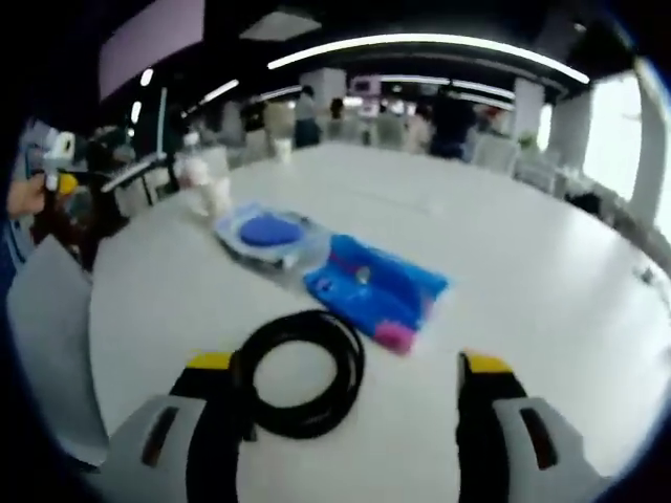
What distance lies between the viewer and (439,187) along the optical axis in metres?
0.517

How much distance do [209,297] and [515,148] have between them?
2.201 metres

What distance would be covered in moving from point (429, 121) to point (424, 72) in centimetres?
341.3

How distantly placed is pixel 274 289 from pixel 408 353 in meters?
0.154

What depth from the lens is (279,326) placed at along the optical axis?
0.612ft

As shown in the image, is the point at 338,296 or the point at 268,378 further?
the point at 338,296

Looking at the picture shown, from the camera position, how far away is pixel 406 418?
12.4cm

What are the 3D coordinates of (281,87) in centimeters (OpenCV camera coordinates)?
(-142.2, -377.1, 376.5)

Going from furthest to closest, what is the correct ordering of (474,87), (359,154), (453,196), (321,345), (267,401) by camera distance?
(474,87)
(359,154)
(453,196)
(321,345)
(267,401)

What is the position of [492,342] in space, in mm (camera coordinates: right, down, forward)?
(141, 83, 168)

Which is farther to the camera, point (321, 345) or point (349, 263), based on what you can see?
point (349, 263)

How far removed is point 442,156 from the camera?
7.030ft

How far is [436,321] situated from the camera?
196mm

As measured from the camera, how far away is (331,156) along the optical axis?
83.0 centimetres

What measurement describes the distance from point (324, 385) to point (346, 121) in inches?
117.10

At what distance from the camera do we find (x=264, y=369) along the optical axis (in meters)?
0.159

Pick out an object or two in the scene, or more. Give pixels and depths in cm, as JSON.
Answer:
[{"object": "packet", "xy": [271, 236], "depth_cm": 29.8}, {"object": "bottle", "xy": [191, 168], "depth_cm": 34.2}, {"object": "black coil", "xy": [301, 372], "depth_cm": 15.9}, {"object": "blue cloth", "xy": [372, 288], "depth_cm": 21.6}, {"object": "counter", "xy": [524, 262], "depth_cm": 26.3}, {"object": "cup", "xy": [215, 196], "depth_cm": 34.5}]

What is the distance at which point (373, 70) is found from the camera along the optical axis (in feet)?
12.835
